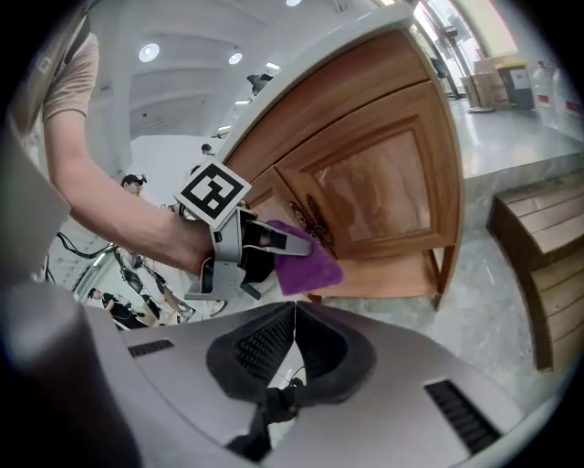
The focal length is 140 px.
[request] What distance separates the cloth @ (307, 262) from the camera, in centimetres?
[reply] Depth: 20.7 cm.
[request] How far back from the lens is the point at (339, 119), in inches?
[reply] Maybe 6.1 in.
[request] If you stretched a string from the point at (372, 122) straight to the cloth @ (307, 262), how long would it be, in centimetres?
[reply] 22.3 cm
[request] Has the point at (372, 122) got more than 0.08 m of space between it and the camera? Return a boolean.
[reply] true
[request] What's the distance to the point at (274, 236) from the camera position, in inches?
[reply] Roughly 6.7 in from the viewpoint.
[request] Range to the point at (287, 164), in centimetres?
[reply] 23.6 cm, roughly.
